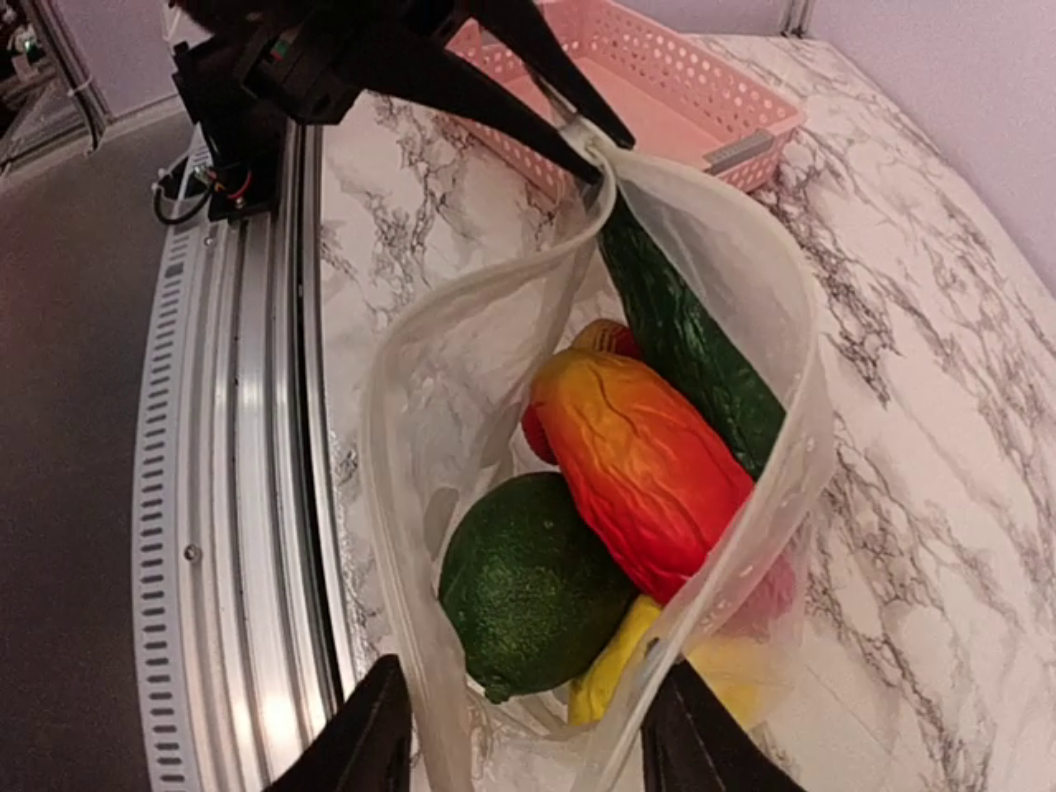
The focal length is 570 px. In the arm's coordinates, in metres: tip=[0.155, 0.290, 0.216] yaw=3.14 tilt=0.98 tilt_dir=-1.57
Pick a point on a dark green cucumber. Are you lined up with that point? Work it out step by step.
Dark green cucumber: at (687, 347)
Where the gripper would land if it went straight down: (520, 685)
Gap right in the image ≈ 0.048 m
Gap up in the image ≈ 0.087 m
Image right, in the arm's axes = (cos(yaw), sin(yaw)) = (cos(3.14), sin(3.14)) = (-1.000, 0.002)
Image up, in the arm's axes = (-sin(yaw), cos(yaw)) = (-0.002, -1.000)
Move = gap right × image right + gap up × image up = 0.048 × (-1.000, 0.002) + 0.087 × (-0.002, -1.000) = (-0.048, -0.087) m
Target = tip + move = (0.155, 0.290) + (-0.048, -0.087) = (0.107, 0.203) m
Distance to move = √((-0.048)² + (-0.087)²) = 0.099 m
Lined up (within 0.02 m)? 0.099 ≥ 0.02, so no
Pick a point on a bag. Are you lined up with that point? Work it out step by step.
Bag: at (687, 210)
Where the gripper would land if it went straight down: (520, 685)
Gap right in the image ≈ 0.045 m
Gap up in the image ≈ 0.108 m
Image right, in the arm's axes = (cos(yaw), sin(yaw)) = (cos(3.14), sin(3.14)) = (-1.000, 0.002)
Image up, in the arm's axes = (-sin(yaw), cos(yaw)) = (-0.002, -1.000)
Move = gap right × image right + gap up × image up = 0.045 × (-1.000, 0.002) + 0.108 × (-0.002, -1.000) = (-0.045, -0.108) m
Target = tip + move = (0.155, 0.290) + (-0.045, -0.108) = (0.110, 0.182) m
Distance to move = √((-0.045)² + (-0.108)²) = 0.117 m
Lined up (within 0.02 m)? 0.117 ≥ 0.02, so no
